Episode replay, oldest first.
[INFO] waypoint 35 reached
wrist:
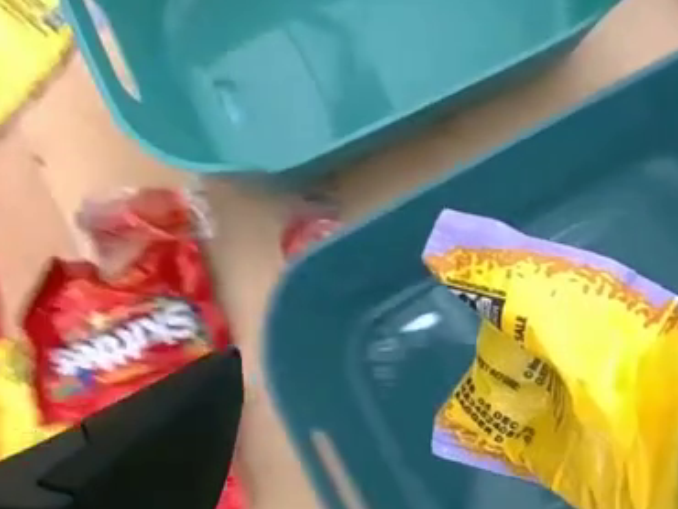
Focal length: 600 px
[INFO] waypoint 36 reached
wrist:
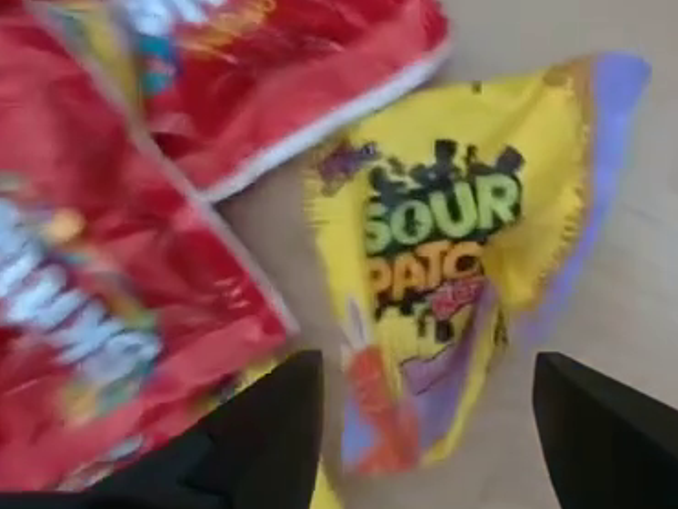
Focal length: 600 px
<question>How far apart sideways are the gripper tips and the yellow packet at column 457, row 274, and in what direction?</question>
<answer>0.2 inches to the right.</answer>
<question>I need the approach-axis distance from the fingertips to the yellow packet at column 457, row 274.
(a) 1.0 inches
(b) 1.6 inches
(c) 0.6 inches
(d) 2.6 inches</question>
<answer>(c)</answer>
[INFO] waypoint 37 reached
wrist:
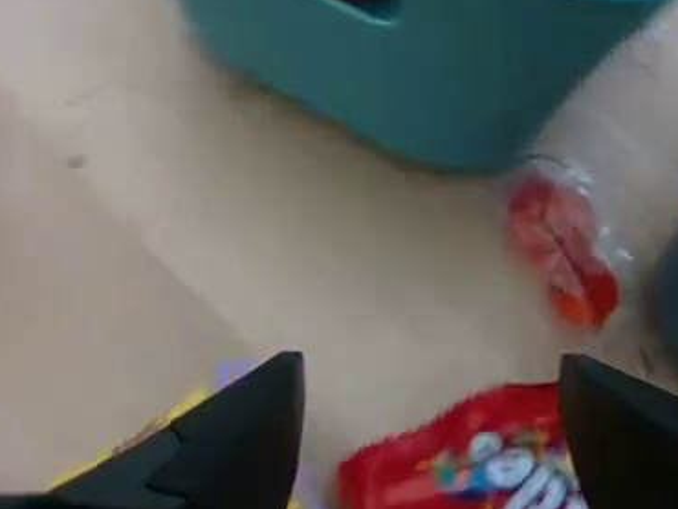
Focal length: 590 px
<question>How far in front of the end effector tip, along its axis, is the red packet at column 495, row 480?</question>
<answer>0.2 inches.</answer>
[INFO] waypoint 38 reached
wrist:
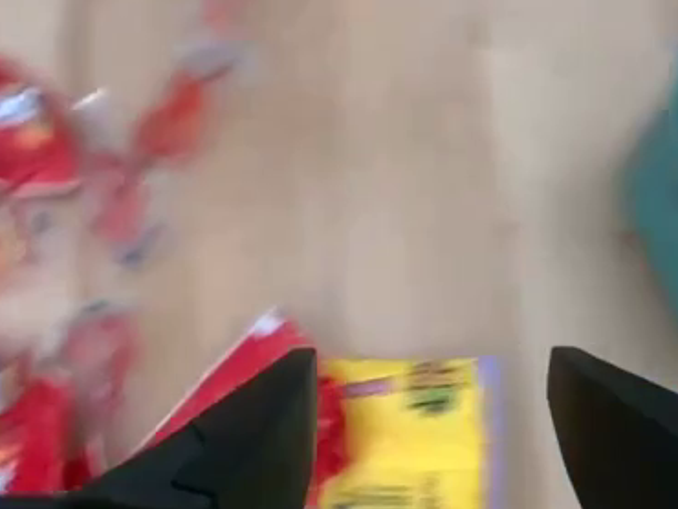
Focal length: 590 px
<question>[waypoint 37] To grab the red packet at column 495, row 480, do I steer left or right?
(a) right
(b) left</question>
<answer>(a)</answer>
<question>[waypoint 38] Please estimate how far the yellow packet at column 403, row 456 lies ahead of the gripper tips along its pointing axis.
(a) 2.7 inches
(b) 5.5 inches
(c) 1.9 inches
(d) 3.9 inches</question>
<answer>(d)</answer>
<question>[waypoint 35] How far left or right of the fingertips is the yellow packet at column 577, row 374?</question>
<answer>0.8 inches to the right.</answer>
